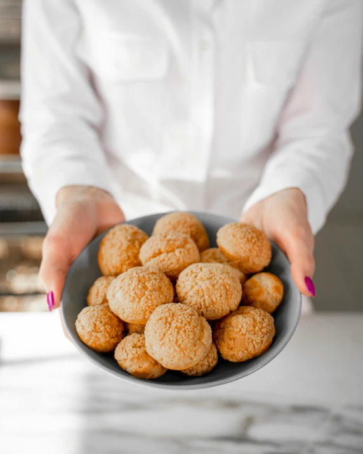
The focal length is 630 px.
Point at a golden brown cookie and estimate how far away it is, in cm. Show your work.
Location: (177, 336)
Endpoints: (151, 316), (204, 356)
Size in the image = √((204 - 151)² + (356 - 316)²) = 66 px
Physical size ≈ 5.7 cm
Distance from the camera = focal length × physical size / size in the image = 630 × 5.7 / 66 = 54.4 cm
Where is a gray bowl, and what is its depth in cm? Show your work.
Location: (173, 378)
Endpoints: (61, 301), (295, 326)
Size in the image = √((295 - 61)² + (326 - 301)²) = 235 px
Physical size ≈ 21.8 cm
Distance from the camera = focal length × physical size / size in the image = 630 × 21.8 / 235 = 58.4 cm
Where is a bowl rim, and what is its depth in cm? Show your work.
Location: (166, 385)
Endpoints: (61, 311), (284, 347)
Size in the image = √((284 - 61)² + (347 - 311)²) = 226 px
Physical size ≈ 18.6 cm
Distance from the camera = focal length × physical size / size in the image = 630 × 18.6 / 226 = 51.8 cm
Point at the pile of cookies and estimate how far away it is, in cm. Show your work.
Location: (180, 298)
Endpoints: (79, 313), (281, 282)
Size in the image = √((281 - 79)² + (313 - 282)²) = 204 px
Physical size ≈ 18.6 cm
Distance from the camera = focal length × physical size / size in the image = 630 × 18.6 / 204 = 57.4 cm
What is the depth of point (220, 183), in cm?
89.4
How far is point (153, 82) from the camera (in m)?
0.805
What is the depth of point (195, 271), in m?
0.588
